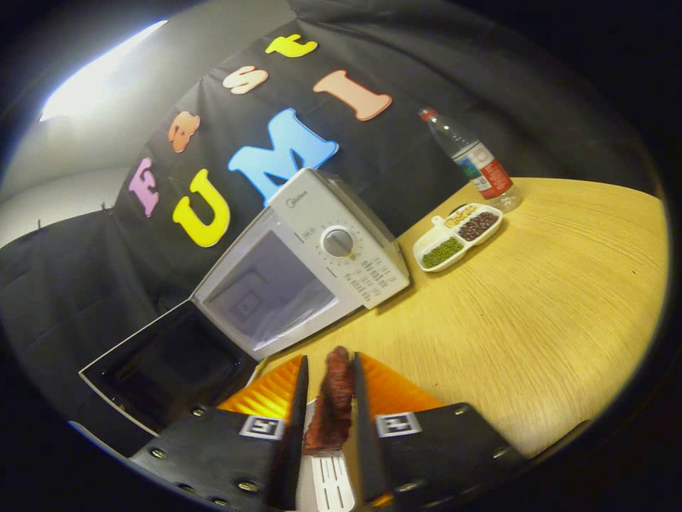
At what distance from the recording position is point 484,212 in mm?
318

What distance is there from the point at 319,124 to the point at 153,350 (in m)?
0.85

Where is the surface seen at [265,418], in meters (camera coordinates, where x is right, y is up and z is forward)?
(-0.026, -0.067, 0.060)

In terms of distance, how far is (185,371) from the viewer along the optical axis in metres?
0.29

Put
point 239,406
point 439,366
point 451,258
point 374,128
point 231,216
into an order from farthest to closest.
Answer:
1. point 231,216
2. point 374,128
3. point 451,258
4. point 439,366
5. point 239,406

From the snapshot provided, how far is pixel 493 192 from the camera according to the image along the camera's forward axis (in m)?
0.28

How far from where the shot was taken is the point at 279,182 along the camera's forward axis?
750 mm

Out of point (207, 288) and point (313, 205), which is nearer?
point (313, 205)

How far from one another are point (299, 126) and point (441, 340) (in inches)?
32.48

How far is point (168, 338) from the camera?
0.31 meters

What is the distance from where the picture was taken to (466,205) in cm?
39.1

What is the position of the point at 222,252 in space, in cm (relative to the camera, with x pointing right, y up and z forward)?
(-47.7, 1.9, 85.7)

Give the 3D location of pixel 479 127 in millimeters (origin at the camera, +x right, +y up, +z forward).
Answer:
(463, 490, 551)

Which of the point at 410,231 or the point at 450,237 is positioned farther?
the point at 410,231

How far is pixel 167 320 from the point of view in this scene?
1.071 feet

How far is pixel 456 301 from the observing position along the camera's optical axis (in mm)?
226

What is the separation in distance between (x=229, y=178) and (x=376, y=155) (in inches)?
21.60

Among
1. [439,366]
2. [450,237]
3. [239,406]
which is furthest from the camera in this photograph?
[450,237]

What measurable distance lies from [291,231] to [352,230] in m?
0.08

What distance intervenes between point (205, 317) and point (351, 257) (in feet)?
1.13

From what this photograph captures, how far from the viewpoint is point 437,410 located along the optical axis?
0.06 m

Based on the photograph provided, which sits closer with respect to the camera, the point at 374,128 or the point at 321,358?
the point at 321,358

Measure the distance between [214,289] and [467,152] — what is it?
1.645 feet
